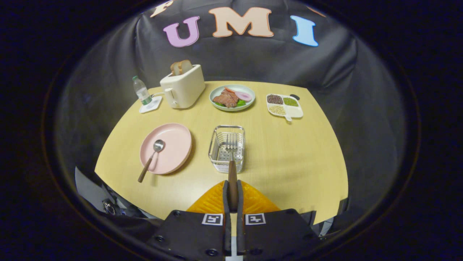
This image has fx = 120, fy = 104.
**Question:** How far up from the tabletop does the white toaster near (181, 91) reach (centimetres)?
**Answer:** 18 centimetres

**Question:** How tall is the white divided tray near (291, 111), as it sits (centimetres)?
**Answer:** 2 centimetres

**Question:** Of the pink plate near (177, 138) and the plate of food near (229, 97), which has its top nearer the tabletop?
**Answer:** the pink plate

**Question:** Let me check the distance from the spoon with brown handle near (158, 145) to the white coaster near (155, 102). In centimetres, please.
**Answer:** 38 centimetres

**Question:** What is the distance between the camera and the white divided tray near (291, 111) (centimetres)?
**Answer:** 46 centimetres

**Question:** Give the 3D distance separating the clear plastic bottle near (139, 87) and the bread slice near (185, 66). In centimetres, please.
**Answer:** 27 centimetres

